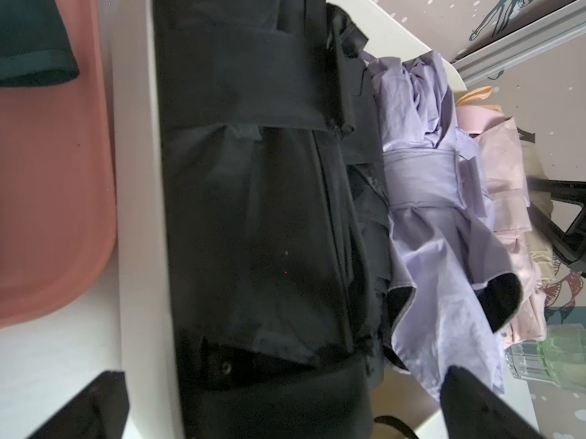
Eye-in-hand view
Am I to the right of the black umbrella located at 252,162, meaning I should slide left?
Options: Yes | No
Yes
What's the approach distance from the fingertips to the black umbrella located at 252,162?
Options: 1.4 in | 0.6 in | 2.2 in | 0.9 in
1.4 in
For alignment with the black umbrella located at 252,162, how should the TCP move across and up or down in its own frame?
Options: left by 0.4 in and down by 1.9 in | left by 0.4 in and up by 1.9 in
left by 0.4 in and up by 1.9 in
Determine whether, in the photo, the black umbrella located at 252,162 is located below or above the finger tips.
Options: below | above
above
